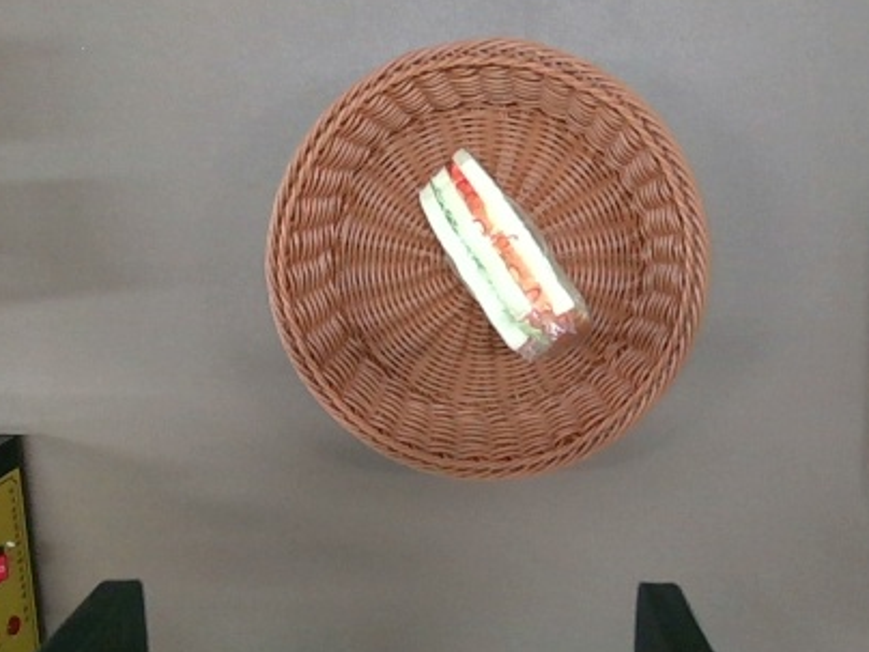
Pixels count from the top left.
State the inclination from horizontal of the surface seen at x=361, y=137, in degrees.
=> 57
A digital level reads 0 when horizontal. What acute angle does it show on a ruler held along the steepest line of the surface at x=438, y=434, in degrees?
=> 53
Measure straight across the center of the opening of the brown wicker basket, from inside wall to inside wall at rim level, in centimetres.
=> 27.6
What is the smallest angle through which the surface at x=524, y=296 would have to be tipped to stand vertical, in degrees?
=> 56
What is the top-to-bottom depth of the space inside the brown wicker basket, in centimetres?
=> 4.7
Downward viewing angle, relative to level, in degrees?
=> 79
